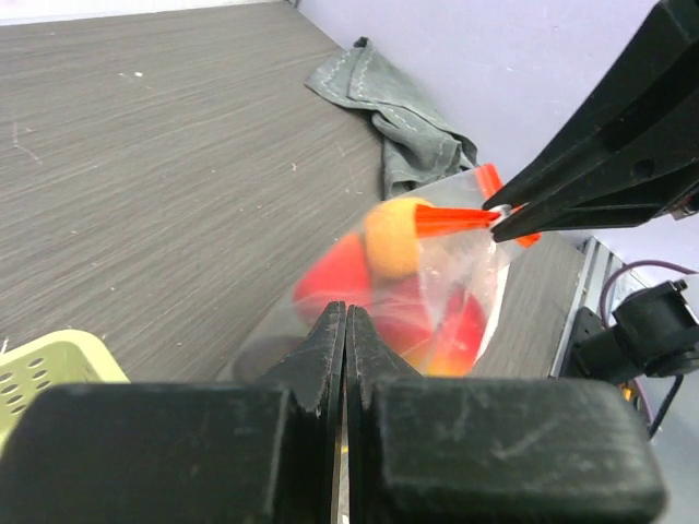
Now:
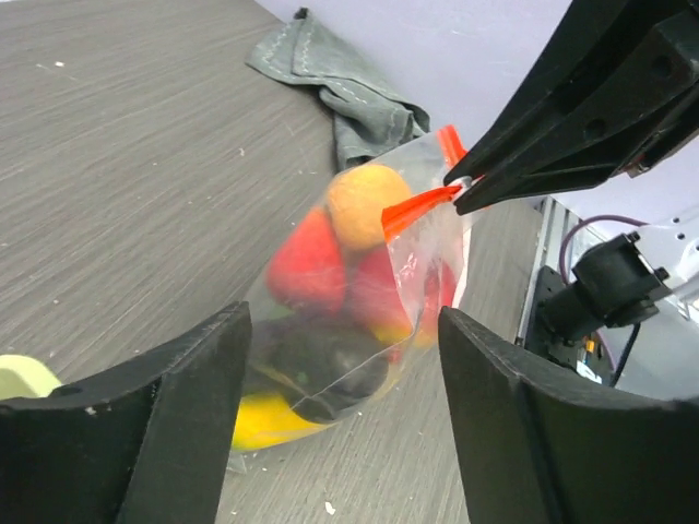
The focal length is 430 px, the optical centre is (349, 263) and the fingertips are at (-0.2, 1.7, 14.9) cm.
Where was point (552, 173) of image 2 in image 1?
[594, 208]
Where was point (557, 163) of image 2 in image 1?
[600, 199]
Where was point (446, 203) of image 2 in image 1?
[483, 229]
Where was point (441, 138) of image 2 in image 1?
[481, 175]
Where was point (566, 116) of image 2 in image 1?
[614, 153]
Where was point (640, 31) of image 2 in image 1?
[695, 79]
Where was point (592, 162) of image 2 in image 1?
[636, 201]
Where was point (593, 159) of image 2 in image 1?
[638, 199]
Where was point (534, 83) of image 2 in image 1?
[584, 119]
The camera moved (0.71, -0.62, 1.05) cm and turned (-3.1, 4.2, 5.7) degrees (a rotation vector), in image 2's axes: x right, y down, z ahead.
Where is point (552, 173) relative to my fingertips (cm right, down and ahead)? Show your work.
Match in image 1: (594, 208)
Lens distortion: small
With the camera's turn undone = (594, 208) rotated by (3.1, -4.2, -5.7) degrees = (548, 165)
Disparity in y = 165 − 173 = -8 px, too small to triangulate
Depth by eye ≈ 21.1 cm
Right of the camera = (x − centre x) × depth / focal length = (552 − 349) × 21.1 / 430 = 10.0 cm
Down from the camera = (y − centre y) × depth / focal length = (173 − 263) × 21.1 / 430 = -4.4 cm
Offset = (right, down, depth) − fingertips = (10.0, -4.4, 21.1) − (-0.2, 1.7, 14.9) = (10.2, -6.1, 6.2) cm
Is that point where the fingertips would close? no
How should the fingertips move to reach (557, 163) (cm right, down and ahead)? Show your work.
Match in image 1: (600, 199)
Lens distortion: small
With the camera's turn undone = (600, 199) rotated by (3.1, -4.2, -5.7) degrees = (553, 155)
Disparity in y = 155 − 163 = -8 px, too small to triangulate
Depth by eye ≈ 21.0 cm
Right of the camera ≈ 10.3 cm
Down from the camera ≈ -5.0 cm
Offset = (right, down, depth) − fingertips = (10.3, -5.0, 21.0) − (-0.2, 1.7, 14.9) = (10.5, -6.7, 6.1) cm
Is that point where the fingertips would close? no
